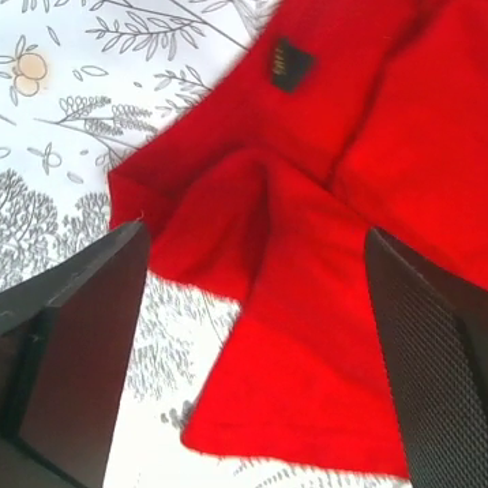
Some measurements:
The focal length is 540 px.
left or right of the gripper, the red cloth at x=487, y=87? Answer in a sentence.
To center on the red cloth, the arm must translate right.
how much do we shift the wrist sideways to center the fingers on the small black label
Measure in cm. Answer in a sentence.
The left/right gap between the gripper fingers and the small black label measures 1.4 centimetres right.
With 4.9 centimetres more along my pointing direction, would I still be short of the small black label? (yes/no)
Yes.
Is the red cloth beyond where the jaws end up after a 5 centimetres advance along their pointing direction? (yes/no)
Yes.
